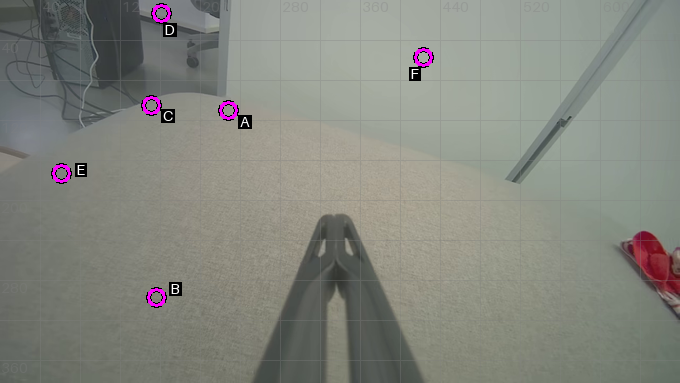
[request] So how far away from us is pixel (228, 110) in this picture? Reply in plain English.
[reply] Maybe 0.437 meters.
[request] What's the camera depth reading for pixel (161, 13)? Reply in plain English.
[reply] About 2.478 meters.
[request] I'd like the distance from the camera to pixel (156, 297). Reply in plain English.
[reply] Somewhere near 0.183 meters.
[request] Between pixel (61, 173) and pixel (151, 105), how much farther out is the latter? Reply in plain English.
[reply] About 0.159 meters.
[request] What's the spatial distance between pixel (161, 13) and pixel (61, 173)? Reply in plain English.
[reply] Close to 3.281 meters.
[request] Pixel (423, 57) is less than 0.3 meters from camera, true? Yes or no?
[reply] no
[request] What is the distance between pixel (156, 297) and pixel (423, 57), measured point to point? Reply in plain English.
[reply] Approximately 0.794 meters.
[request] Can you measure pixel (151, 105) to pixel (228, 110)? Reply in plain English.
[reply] ~0.116 meters
